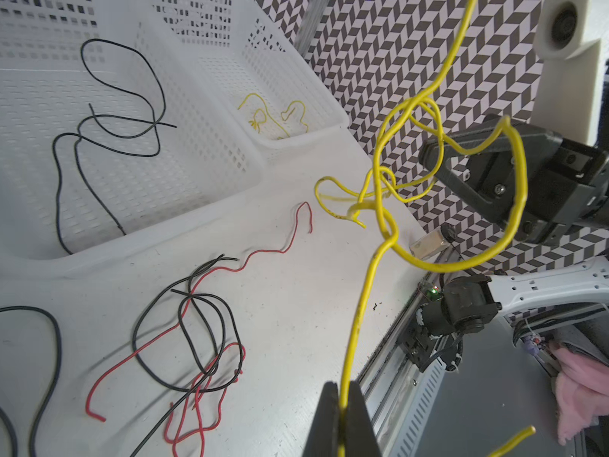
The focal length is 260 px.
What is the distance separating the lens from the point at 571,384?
1.692 ft

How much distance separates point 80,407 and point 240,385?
0.487 ft

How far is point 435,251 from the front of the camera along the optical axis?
564 millimetres

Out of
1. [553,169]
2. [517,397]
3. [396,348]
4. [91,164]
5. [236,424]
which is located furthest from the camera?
[517,397]

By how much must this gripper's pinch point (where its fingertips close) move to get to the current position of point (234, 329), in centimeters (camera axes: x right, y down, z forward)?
(-10.2, 7.2, 26.1)

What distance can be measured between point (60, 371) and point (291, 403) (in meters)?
0.24

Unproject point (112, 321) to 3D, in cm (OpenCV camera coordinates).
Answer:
(-21.2, 9.9, 30.6)

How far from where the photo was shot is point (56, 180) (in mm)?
361

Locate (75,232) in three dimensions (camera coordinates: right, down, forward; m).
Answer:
(-0.270, 0.007, 0.340)

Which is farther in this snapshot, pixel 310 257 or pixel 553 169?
pixel 310 257

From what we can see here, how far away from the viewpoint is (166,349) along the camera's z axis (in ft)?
1.02

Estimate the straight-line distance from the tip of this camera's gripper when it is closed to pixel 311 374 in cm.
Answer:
30.8

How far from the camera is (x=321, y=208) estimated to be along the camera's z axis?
0.56m

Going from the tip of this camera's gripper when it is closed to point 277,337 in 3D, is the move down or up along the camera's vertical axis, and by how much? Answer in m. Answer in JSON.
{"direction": "down", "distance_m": 0.094}

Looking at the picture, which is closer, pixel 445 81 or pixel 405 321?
pixel 405 321

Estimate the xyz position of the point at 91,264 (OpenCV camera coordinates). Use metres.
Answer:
(-0.180, 0.030, 0.239)

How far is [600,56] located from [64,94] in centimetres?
60.0

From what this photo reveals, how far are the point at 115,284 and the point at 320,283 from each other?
0.29 m

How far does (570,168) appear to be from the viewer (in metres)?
0.15

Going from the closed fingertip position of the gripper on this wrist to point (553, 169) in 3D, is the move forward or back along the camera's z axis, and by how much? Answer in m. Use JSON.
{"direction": "forward", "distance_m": 0.065}

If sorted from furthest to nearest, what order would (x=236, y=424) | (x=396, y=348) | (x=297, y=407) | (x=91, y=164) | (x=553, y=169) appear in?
(x=396, y=348) → (x=91, y=164) → (x=297, y=407) → (x=236, y=424) → (x=553, y=169)

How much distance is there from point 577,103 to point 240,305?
393 millimetres

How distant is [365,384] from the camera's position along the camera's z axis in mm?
387

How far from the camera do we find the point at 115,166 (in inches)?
16.10

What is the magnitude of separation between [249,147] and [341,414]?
36.1 centimetres

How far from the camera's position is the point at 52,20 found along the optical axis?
407mm

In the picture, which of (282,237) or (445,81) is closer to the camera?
(282,237)
